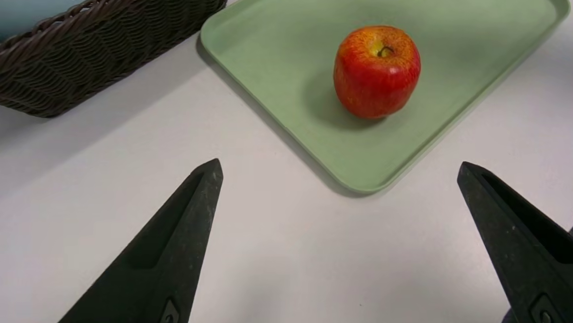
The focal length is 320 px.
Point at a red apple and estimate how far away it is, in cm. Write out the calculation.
Position in the image: (377, 62)
Opposite edges: (377, 26), (377, 118)
Apparent span = 118 - 26 = 92 px
Physical span: about 8.1 cm
Depth = focal length * physical span / apparent span = 320 * 8.1 / 92 = 28.2 cm
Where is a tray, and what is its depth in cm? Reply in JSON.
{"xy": [271, 38], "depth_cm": 35.8}
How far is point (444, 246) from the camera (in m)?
0.280
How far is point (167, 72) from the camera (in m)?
0.339
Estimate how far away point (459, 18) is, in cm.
38.4
